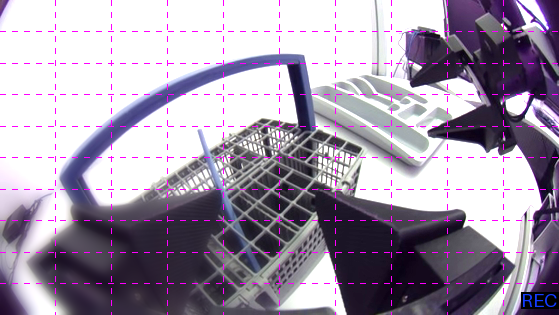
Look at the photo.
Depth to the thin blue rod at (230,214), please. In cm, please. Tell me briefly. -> It's 13cm away.
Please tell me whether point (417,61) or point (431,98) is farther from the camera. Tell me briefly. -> Farther: point (417,61)
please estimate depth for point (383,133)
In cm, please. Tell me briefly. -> Somewhere near 32cm.
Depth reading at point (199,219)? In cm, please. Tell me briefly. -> Around 8cm.
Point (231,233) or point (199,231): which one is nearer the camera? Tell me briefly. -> The nearer one is point (199,231).
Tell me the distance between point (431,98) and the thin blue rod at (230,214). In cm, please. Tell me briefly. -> About 74cm, straight-line.
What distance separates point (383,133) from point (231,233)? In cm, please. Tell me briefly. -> That's roughly 32cm.
